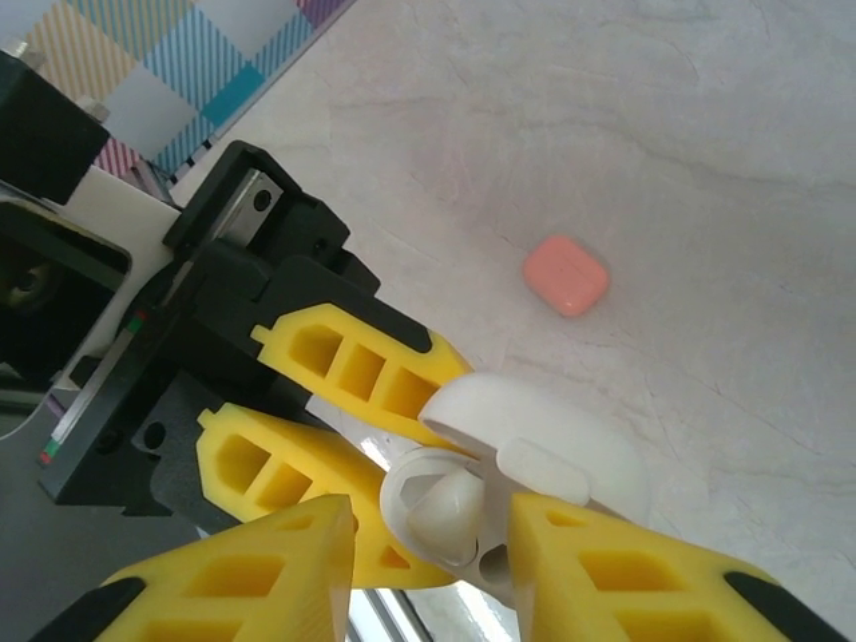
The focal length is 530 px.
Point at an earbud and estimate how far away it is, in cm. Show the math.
Location: (447, 515)
Edge pixels: (428, 550), (481, 481)
Span in pixels = √((481 - 428)² + (550 - 481)²) = 87 px
True span ≈ 1.7 cm
Depth = focal length × true span / span in pixels = 530 × 1.7 / 87 = 10.4 cm
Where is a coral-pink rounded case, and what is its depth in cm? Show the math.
Location: (567, 276)
Edge pixels: (535, 249), (596, 301)
Span in pixels = √((596 - 535)² + (301 - 249)²) = 80 px
True span ≈ 5.9 cm
Depth = focal length × true span / span in pixels = 530 × 5.9 / 80 = 39.1 cm
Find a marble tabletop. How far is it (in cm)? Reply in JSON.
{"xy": [696, 162], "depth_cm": 38.1}
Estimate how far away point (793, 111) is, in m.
0.365
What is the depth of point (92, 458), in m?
0.118
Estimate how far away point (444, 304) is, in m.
0.427
